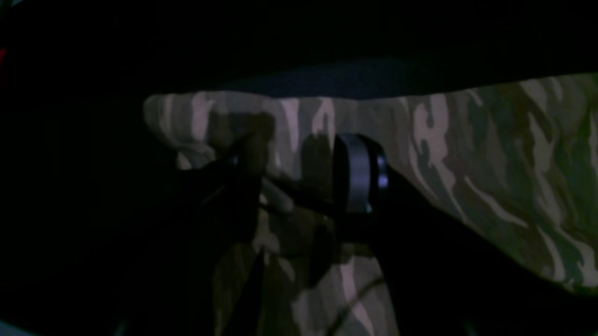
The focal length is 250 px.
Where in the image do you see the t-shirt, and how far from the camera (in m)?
(490, 154), 0.169 m

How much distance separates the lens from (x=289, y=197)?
0.525 feet

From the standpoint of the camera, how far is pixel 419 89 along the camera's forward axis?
19.1 cm

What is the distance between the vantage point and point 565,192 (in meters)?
0.156

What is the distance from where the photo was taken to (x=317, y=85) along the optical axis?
20.1cm

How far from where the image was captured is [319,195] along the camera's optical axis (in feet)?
0.526

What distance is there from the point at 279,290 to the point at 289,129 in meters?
0.100

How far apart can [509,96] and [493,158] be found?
0.045 meters

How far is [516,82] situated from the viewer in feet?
0.564

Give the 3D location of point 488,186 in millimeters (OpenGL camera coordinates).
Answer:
(121, -11, -165)

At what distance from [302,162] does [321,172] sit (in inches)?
0.55

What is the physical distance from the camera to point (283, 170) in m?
0.159

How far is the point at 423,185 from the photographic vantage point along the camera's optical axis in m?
0.165

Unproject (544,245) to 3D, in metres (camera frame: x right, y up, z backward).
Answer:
(0.144, -0.045, -0.150)

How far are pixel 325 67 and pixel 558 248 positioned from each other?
0.195 metres
